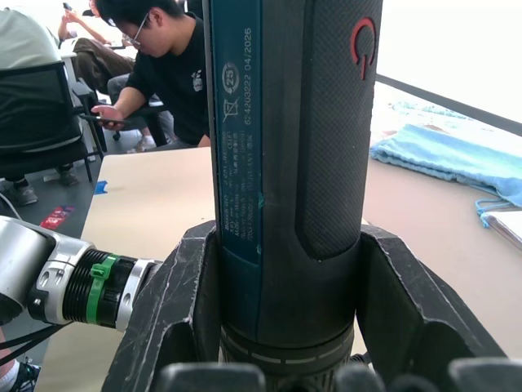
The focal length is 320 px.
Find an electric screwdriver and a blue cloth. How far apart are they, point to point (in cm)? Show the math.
Electric screwdriver: at (290, 64), depth ≈ 5.8 cm
Blue cloth: at (432, 153), depth ≈ 62.8 cm
Difference in the image plane ≈ 32.5 cm
Depth difference = 62.8 - 5.8 = 57.0 cm
Straight-line distance = √(difference in the image plane² + depth difference²) = √(32.5² + 57.0²) = 65.6 cm
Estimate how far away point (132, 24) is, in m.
0.93
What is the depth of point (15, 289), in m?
0.22
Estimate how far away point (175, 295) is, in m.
0.06
